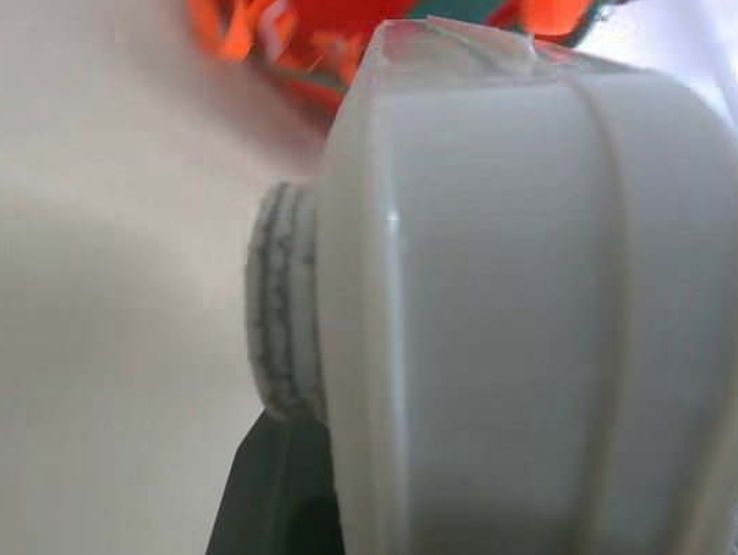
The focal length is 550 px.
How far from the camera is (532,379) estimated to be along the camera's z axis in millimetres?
53

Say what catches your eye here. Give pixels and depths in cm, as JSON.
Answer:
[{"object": "white box", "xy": [534, 341], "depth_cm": 5.2}]

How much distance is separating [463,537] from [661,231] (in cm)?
3.6

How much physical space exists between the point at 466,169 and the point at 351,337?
0.02 m

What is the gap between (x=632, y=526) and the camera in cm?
5.5

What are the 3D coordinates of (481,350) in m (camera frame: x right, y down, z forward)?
(0.011, 0.007, 0.052)

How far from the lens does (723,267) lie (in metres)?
0.05

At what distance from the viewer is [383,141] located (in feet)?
0.18

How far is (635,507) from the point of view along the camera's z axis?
0.05 meters

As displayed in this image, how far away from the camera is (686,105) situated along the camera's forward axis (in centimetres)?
5.6

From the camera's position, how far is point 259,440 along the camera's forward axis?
6.7 cm

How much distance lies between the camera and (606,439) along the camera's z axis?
53 mm

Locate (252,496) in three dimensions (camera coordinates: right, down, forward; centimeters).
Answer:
(-1.3, 2.5, 6.1)

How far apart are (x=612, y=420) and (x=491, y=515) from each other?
0.051 feet
